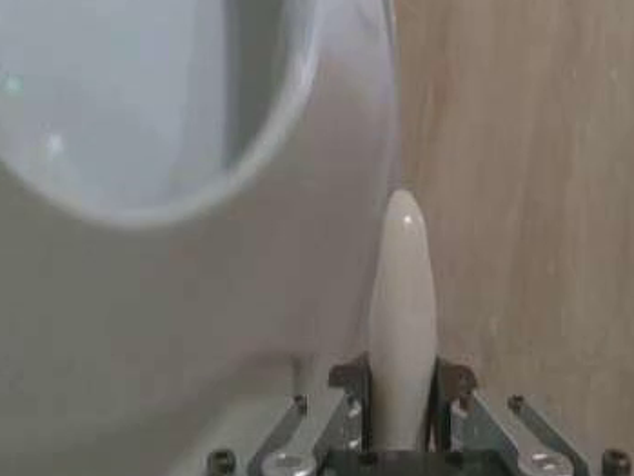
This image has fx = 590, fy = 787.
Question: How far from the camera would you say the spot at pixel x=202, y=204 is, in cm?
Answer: 25.0

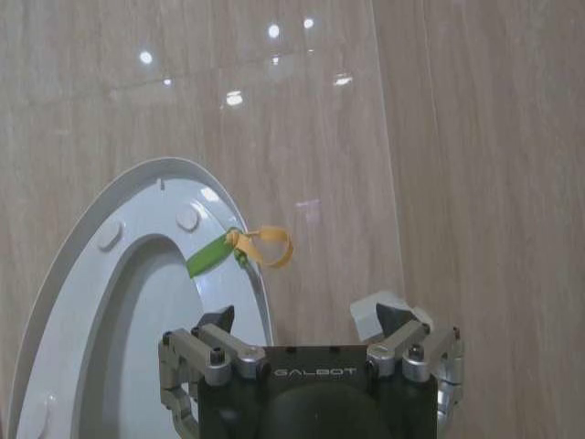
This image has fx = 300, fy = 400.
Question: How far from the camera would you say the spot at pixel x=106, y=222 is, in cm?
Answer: 48.7

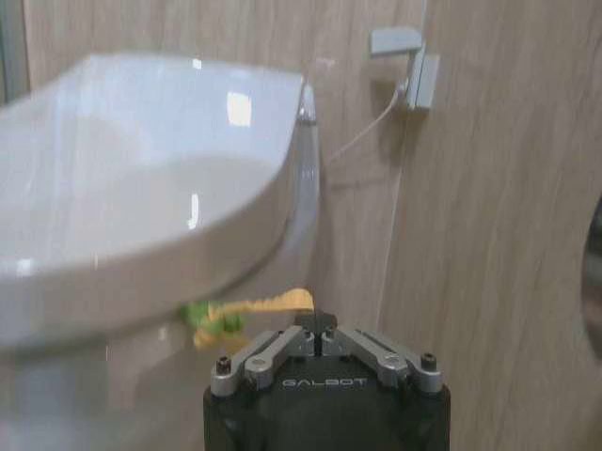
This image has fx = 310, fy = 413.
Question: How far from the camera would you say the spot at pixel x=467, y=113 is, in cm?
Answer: 55.7

